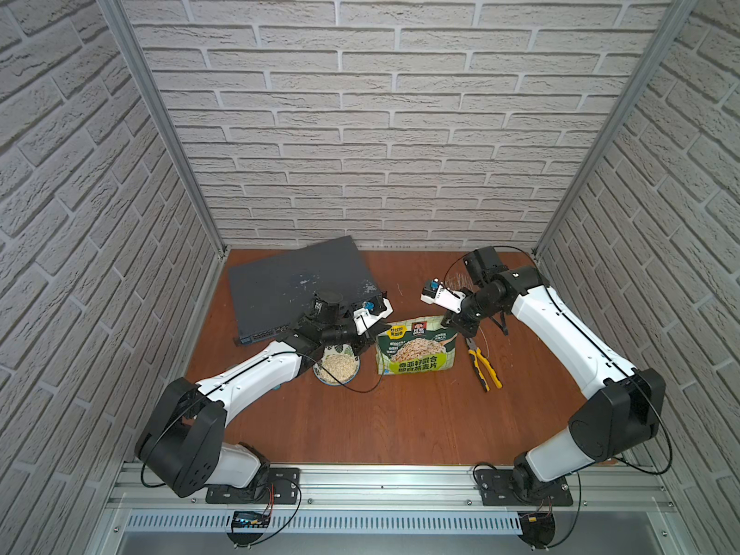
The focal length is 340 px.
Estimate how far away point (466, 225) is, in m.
1.199
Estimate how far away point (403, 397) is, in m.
0.890
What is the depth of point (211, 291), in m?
1.144
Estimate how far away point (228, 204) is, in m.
1.123
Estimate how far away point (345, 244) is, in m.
1.223
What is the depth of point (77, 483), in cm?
65.2
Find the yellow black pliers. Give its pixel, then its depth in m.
(476, 354), 0.954 m
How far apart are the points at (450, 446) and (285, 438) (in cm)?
40.4
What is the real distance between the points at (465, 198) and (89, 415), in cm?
112.6
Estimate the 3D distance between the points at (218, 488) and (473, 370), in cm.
69.1
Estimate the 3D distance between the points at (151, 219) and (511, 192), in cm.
105.9
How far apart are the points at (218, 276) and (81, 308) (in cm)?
54.0
